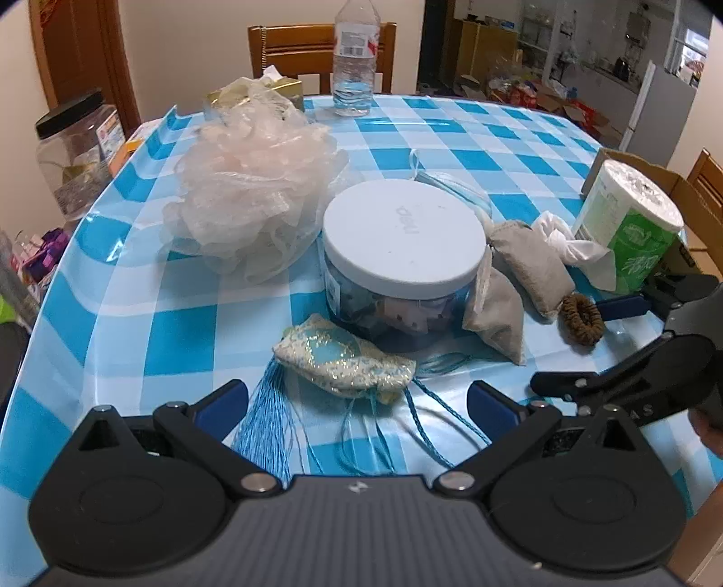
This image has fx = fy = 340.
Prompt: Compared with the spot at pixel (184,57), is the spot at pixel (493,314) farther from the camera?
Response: Nope

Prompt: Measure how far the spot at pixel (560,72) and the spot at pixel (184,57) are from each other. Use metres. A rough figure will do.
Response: 4.1 metres

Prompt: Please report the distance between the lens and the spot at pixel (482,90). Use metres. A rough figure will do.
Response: 3.0 metres

